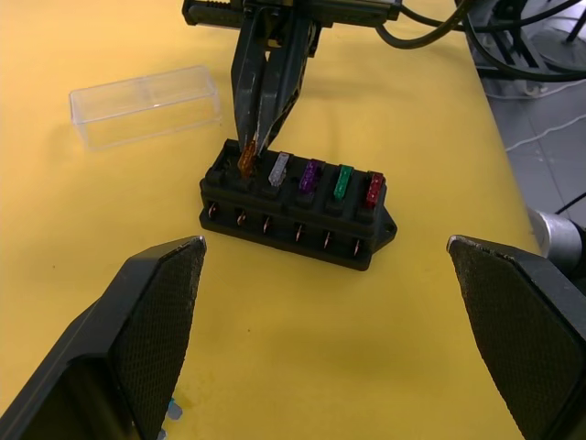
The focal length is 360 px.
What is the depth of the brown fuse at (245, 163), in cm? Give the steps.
Physical size ~ 1.7 cm
Opposite edges: (243, 177), (250, 142)
Apparent size = sqrt((250 - 243)**2 + (177 - 142)**2) = 36 px
Depth = focal length * physical size / apparent size = 360 * 1.7 / 36 = 17.0 cm
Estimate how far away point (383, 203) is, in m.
0.17
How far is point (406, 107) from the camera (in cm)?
25.6
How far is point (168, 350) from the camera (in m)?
0.08
